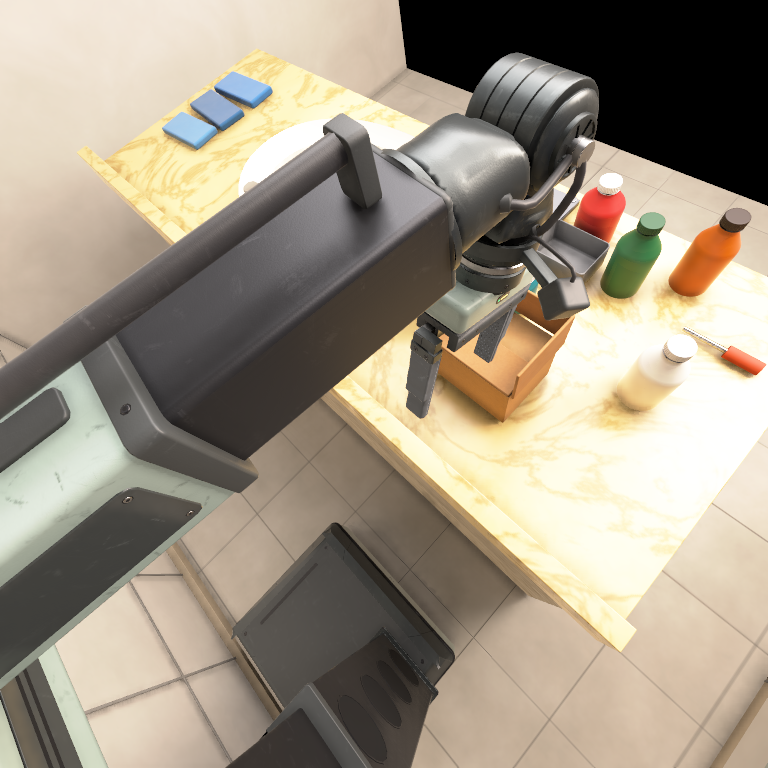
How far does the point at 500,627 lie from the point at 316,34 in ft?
9.765

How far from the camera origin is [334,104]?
132.6cm

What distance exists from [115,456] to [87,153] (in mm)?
1662

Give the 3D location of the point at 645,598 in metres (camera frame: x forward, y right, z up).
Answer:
(1.362, 0.863, -0.708)

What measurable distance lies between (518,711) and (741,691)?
65.4cm

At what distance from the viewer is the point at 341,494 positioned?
5.545 ft

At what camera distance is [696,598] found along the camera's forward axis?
4.388ft

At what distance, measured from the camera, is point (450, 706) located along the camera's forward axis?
1.339 metres

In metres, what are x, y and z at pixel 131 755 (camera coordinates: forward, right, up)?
(0.904, -0.553, -0.814)

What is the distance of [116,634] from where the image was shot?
1137 mm

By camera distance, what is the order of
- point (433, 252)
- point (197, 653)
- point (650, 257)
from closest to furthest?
point (433, 252), point (650, 257), point (197, 653)

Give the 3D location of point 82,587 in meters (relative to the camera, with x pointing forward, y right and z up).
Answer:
(0.209, -0.153, -0.103)

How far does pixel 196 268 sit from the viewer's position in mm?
177

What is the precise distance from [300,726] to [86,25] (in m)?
2.409

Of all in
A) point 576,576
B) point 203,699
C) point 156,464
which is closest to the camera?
point 156,464

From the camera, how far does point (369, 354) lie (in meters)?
0.257

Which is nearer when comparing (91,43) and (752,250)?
(91,43)

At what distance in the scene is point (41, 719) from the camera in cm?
32.1

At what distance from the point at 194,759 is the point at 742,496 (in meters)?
1.839

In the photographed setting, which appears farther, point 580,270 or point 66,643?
point 66,643

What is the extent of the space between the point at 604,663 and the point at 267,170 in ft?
5.944

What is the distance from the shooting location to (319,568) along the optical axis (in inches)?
52.33

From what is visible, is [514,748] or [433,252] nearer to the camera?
[433,252]
